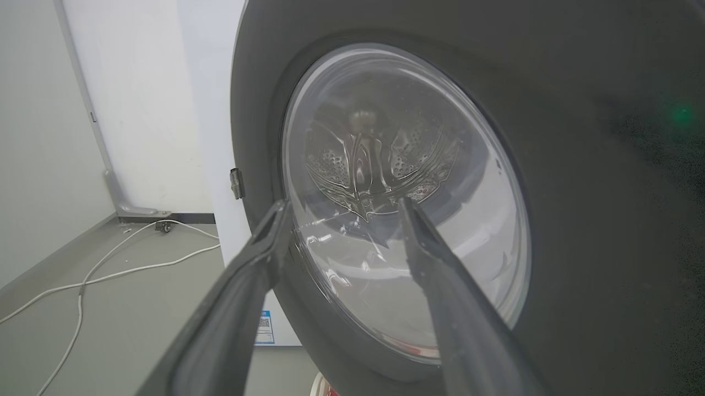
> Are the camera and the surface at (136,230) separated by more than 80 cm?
Yes
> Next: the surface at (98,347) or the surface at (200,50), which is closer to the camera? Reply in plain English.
Between the surface at (98,347) and the surface at (200,50), the lens is nearest to the surface at (200,50).
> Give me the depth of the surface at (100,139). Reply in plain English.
Seen from the camera, the surface at (100,139) lies at a depth of 98.8 cm.
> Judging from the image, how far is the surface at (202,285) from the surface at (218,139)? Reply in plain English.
The Euclidean distance from the surface at (202,285) to the surface at (218,139) measures 61.5 cm.
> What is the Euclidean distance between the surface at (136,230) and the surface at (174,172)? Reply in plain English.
Measured in 3D, the distance from the surface at (136,230) to the surface at (174,172) is 30.7 cm.
